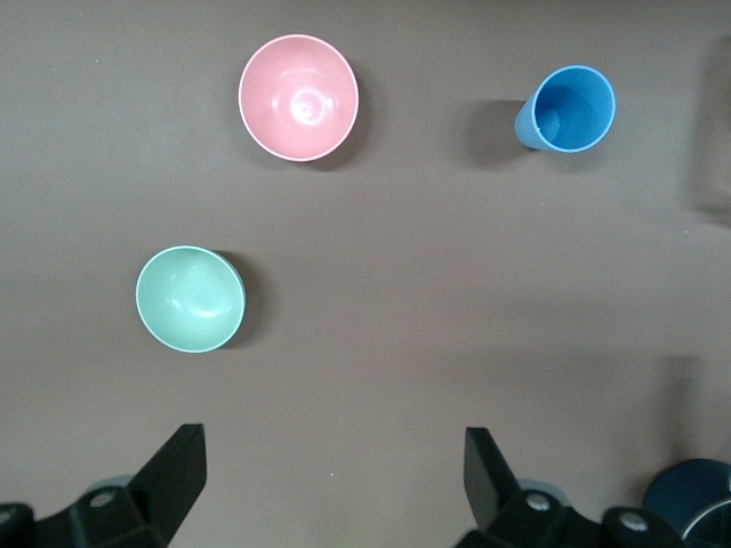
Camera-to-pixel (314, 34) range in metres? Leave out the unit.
0.531

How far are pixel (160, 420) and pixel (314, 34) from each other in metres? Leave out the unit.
0.560

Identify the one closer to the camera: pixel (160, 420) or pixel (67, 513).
pixel (67, 513)

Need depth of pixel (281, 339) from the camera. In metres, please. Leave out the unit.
0.601

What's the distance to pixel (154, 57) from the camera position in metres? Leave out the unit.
0.542

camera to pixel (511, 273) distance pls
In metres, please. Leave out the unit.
0.573

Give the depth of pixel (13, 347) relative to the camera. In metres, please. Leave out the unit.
0.617

